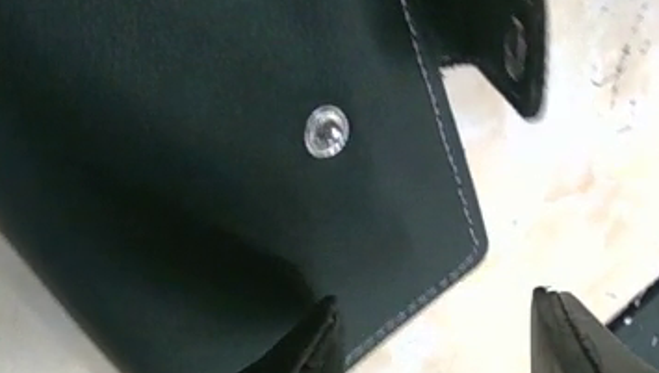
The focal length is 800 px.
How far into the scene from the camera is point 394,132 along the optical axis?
149 mm

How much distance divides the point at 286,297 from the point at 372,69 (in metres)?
0.046

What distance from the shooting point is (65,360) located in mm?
158

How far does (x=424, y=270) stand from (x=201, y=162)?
0.192 ft

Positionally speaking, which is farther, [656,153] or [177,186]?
[656,153]

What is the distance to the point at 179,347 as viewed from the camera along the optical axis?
0.147 metres

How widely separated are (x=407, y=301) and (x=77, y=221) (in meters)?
0.072

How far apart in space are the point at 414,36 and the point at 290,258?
0.046m

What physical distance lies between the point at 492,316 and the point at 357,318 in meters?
0.069

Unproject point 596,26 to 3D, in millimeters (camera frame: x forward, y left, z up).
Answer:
(189, -65, 39)

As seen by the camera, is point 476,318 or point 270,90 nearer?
point 270,90

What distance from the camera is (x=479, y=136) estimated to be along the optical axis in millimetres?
186

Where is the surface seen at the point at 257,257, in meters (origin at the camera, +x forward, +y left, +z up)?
(0.146, 0.012, -0.013)

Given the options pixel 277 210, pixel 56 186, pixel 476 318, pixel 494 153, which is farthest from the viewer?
pixel 476 318

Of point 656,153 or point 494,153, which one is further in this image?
point 656,153

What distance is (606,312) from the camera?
252 millimetres

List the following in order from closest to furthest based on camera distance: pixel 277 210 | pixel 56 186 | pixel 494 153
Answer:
pixel 56 186, pixel 277 210, pixel 494 153

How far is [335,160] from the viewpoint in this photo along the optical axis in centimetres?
14.5

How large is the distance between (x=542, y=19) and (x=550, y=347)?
0.053 meters

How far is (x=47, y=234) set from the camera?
5.01 inches

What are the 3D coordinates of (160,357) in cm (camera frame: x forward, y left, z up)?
(14.6, 2.9, -3.0)

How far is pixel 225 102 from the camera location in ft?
0.427

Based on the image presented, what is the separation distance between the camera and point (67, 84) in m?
0.117
